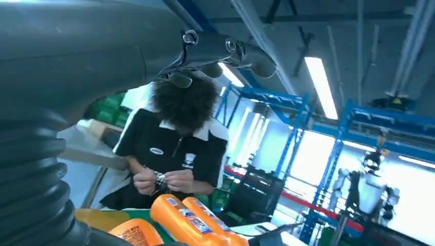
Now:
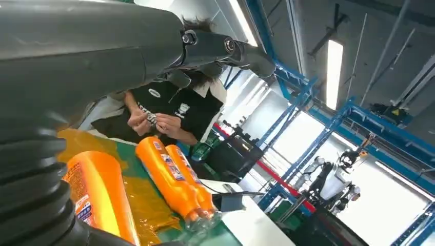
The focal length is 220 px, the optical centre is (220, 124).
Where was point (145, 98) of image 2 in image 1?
[150, 159]
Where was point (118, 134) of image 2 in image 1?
[129, 205]
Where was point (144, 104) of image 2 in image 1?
[150, 165]
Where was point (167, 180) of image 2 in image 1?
[193, 236]
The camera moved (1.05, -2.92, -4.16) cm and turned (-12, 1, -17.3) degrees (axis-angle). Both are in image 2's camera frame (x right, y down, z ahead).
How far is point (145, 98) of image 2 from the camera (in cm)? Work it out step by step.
In image 1: (150, 159)
Lens distortion: small
Corrected for the turn = (150, 159) rotated by (12, -1, 17.3) degrees = (146, 90)
Parallax in y = 90 − 98 = -8 px, too small to triangulate
Estimated depth ≈ 100.0 cm
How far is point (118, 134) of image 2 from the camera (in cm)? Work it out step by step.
In image 1: (129, 205)
Lens distortion: small
Corrected for the turn = (129, 205) rotated by (12, -1, 17.3) degrees = (116, 127)
Parallax in y = 127 − 134 = -7 px, too small to triangulate
Estimated depth ≈ 97.7 cm
